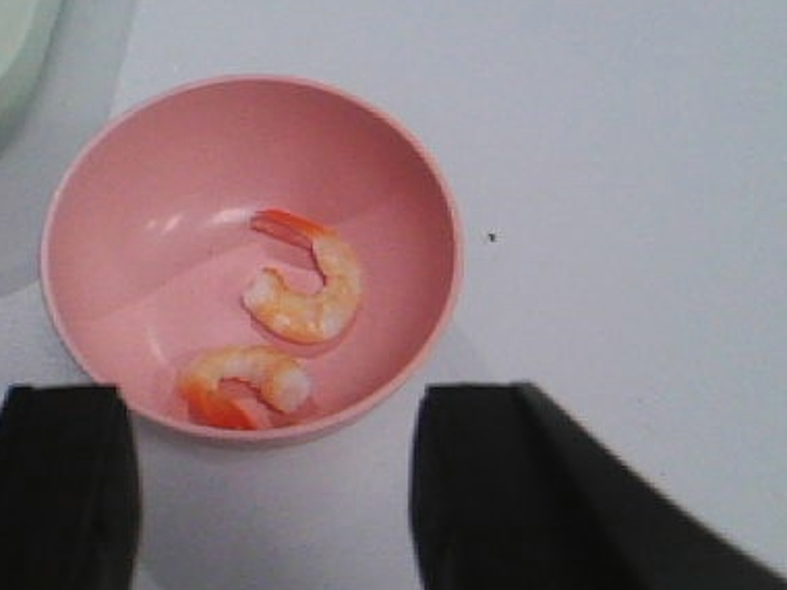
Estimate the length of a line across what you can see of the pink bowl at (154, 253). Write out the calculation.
Actual size ≈ 13.2 cm
Edges: (42, 258), (460, 258)
Apparent size = 460 - 42 = 418 px
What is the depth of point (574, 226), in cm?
38.8
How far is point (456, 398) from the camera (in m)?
0.105
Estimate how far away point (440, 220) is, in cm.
33.4
